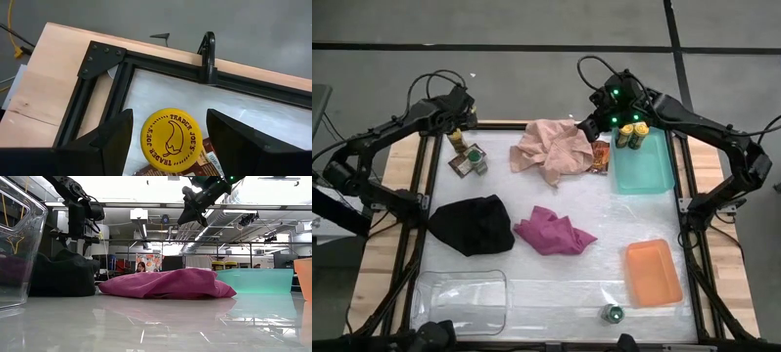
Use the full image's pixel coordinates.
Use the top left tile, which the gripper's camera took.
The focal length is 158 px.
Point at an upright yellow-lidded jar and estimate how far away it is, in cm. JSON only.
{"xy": [171, 139], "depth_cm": 11.8}
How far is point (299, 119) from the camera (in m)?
0.22
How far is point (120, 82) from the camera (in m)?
0.23
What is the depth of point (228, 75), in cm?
22.6
